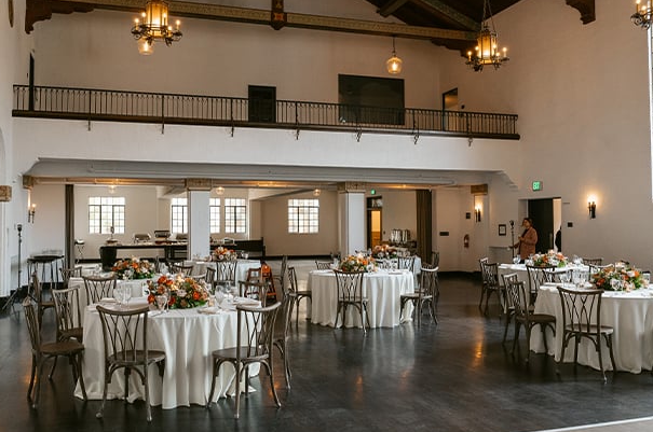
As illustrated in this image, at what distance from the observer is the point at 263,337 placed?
5792 mm

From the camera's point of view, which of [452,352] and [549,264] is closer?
[452,352]

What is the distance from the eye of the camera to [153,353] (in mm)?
5481

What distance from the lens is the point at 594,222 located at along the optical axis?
1313 centimetres

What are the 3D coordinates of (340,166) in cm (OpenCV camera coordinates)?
(33, -116, 1449)

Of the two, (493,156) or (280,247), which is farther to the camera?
(280,247)

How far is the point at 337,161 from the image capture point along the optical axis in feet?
47.1

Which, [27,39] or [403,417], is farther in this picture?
[27,39]

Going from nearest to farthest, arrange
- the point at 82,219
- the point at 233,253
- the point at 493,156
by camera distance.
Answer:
the point at 233,253, the point at 493,156, the point at 82,219

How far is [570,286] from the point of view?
751 cm

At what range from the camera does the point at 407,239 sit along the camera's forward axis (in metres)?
20.9

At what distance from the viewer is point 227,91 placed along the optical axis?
17.2 m

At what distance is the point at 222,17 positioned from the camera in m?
15.3

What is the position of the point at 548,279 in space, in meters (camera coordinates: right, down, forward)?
(3.63, 1.04, 10.00)

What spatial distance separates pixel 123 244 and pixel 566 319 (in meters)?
19.7

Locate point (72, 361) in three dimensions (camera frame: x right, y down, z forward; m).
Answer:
(-2.37, 1.36, 5.97)

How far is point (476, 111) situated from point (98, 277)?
39.2ft

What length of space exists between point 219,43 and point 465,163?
7.56 meters

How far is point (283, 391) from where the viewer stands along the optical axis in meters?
6.00

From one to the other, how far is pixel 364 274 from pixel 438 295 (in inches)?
146

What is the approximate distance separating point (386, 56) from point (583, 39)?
6.63 m

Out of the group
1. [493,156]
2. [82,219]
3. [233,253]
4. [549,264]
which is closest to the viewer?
[549,264]

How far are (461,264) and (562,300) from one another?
1181 centimetres
